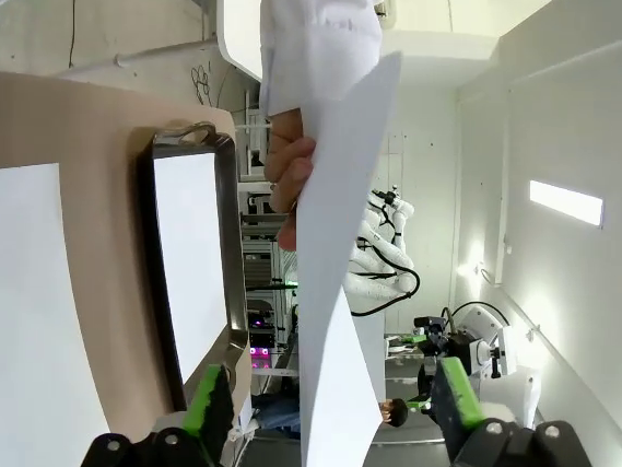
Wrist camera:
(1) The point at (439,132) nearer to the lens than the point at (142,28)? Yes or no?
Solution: No
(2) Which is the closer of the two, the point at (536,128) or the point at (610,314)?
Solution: The point at (610,314)
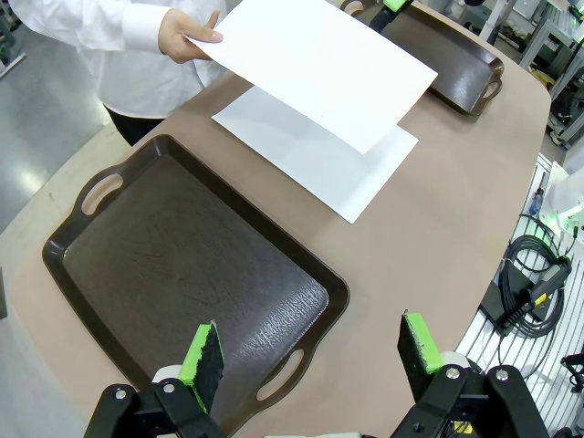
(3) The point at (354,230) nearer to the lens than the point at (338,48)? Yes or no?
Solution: No
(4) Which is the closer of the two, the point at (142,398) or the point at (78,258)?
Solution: The point at (142,398)
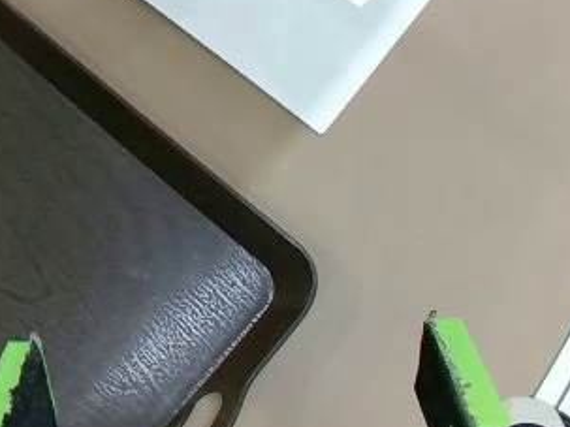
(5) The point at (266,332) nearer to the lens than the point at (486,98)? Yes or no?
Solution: Yes
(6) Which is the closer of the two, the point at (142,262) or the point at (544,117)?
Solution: The point at (142,262)
